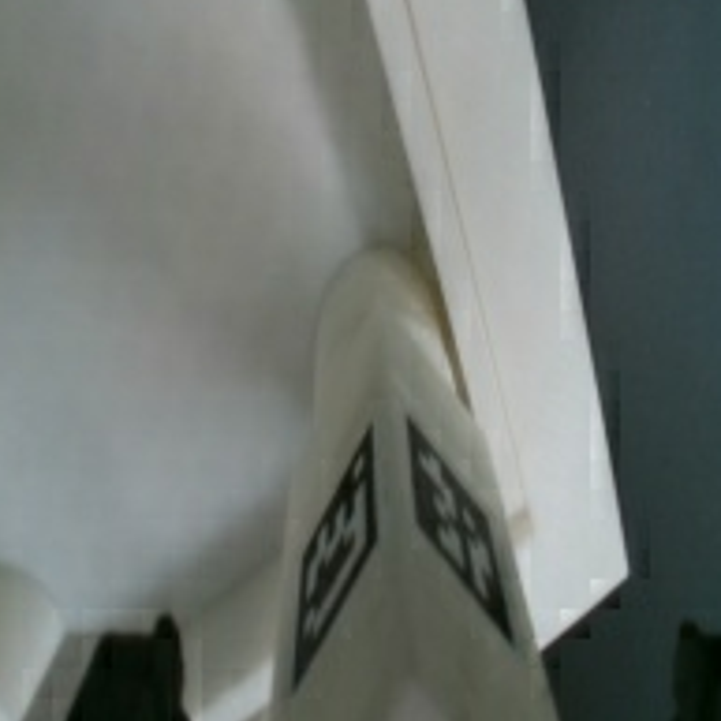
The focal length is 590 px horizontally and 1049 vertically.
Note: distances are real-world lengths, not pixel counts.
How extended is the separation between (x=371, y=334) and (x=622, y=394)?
9.0 cm

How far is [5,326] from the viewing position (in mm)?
151

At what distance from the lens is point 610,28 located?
14.6 centimetres

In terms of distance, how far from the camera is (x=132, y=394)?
157 mm

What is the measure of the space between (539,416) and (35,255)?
123mm

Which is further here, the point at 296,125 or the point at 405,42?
the point at 296,125

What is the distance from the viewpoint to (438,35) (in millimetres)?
114

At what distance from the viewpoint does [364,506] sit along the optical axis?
0.092 meters

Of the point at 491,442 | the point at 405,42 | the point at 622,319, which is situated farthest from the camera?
the point at 622,319

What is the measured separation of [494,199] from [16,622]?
5.41 inches

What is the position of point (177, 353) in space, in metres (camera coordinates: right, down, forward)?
(-0.047, -0.001, 0.155)

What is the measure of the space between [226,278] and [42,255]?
0.141 ft

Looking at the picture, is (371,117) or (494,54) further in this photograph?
(371,117)

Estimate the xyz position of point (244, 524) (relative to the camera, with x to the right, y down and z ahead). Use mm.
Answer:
(-33, 26, 169)

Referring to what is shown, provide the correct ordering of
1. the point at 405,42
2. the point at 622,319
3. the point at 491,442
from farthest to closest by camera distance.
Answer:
the point at 622,319 → the point at 491,442 → the point at 405,42

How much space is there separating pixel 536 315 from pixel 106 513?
0.385ft

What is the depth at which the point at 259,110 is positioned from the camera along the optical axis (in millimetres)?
142

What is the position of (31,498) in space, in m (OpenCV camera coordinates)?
(-0.088, 0.021, 0.162)

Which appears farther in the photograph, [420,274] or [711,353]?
[711,353]

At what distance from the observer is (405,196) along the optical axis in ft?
0.491

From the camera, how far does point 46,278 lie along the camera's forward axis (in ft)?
0.487

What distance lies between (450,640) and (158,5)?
0.106 m

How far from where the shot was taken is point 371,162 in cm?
14.7
